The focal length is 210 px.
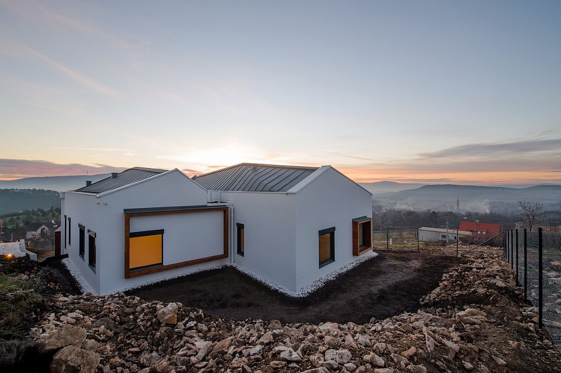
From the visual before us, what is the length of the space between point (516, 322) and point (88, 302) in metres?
10.0

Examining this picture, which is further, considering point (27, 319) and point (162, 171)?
point (162, 171)

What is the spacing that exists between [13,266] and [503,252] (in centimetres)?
2167

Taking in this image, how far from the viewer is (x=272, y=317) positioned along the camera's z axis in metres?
6.24

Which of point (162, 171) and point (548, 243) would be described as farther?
point (162, 171)

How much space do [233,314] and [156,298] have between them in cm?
297

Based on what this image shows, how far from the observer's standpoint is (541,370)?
3334 mm

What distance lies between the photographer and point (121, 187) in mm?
7793

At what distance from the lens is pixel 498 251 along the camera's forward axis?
11734 millimetres

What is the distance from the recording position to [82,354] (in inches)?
132

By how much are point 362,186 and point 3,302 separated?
508 inches

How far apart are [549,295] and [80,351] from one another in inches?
344

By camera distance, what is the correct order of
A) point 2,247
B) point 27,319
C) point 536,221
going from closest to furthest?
point 27,319, point 2,247, point 536,221

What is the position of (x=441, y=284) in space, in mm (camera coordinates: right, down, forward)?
(6085, 3709, 8086)

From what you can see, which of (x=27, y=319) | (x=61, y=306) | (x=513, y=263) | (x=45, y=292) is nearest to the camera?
(x=27, y=319)

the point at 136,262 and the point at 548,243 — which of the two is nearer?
the point at 548,243

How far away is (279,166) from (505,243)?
11246mm

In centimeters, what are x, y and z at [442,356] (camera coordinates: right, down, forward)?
(273, 286, 359)

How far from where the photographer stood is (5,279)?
5.31 m

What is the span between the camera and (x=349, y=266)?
1066 cm

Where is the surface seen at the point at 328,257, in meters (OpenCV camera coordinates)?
(2.23, 3.25, 9.85)

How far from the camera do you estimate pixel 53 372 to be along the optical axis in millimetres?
3098

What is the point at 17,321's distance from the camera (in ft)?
12.1
